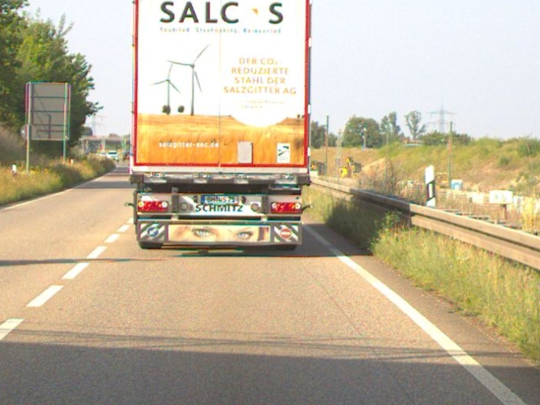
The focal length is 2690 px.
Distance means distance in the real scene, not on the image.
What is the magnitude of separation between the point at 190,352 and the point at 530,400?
13.7 feet

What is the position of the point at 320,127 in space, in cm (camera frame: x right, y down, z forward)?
(70, -103, 3709)

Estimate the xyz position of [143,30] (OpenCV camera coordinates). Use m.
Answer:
(-1.73, -2.34, 36.94)

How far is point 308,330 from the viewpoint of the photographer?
22.6 meters

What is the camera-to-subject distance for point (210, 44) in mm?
37041

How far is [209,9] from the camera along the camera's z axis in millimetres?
37062

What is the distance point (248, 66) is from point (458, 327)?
14.3 metres

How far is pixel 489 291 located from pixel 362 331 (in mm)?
3371

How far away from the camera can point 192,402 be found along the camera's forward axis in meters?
16.3

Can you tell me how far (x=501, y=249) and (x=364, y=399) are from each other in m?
12.9

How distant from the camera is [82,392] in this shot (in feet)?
55.6

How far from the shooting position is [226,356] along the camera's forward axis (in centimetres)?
1982

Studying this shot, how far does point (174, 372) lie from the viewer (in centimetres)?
1850

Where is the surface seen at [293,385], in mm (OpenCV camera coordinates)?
(153, 1182, 17493)

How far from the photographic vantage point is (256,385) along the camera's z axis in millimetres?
17544

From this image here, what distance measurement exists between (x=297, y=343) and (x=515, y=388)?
4.03 metres

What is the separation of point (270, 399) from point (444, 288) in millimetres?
12806

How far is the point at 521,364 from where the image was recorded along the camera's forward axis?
1946 centimetres
